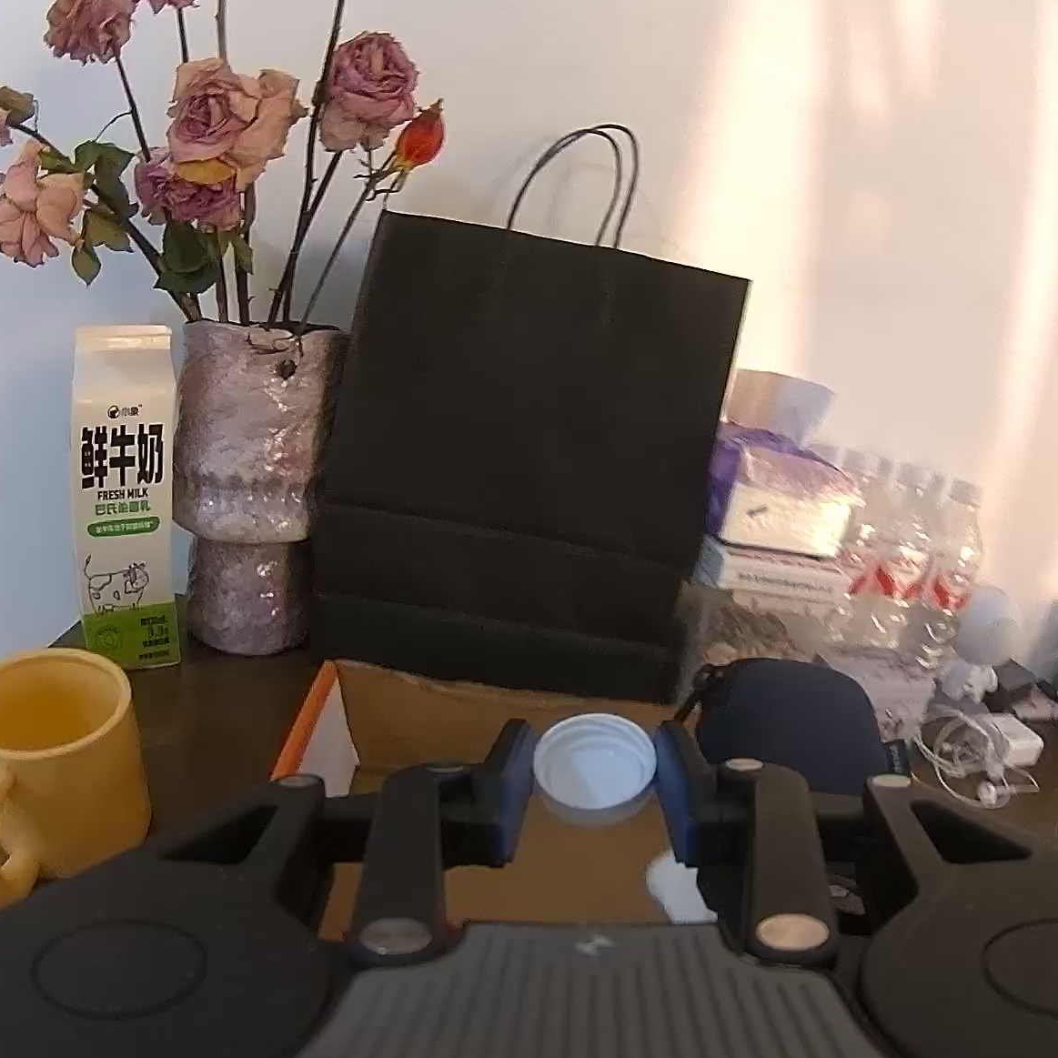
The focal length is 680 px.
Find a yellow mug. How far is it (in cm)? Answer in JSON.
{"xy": [47, 765], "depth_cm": 20.5}
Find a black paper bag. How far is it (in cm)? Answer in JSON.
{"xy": [529, 456], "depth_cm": 44.4}
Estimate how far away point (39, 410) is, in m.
0.47
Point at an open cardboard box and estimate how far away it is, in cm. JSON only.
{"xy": [420, 706], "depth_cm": 36.5}
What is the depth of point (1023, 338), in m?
0.57
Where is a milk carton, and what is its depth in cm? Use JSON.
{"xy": [125, 501], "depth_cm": 36.3}
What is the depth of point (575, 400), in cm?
43.6
